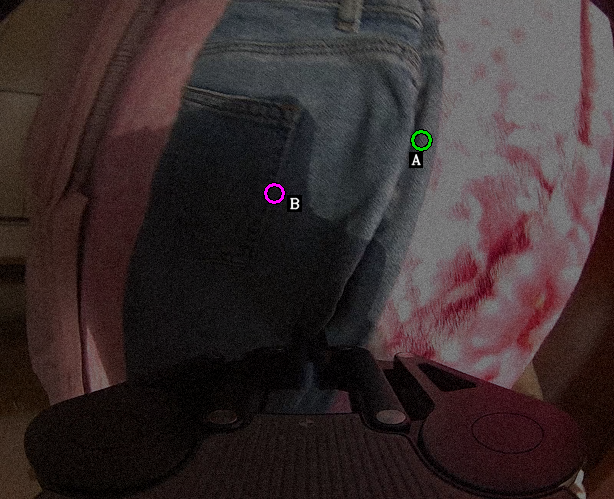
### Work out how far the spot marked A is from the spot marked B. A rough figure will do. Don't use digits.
Nine centimetres

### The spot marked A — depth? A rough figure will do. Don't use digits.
Thirteen centimetres

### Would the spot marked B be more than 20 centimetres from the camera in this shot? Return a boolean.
False

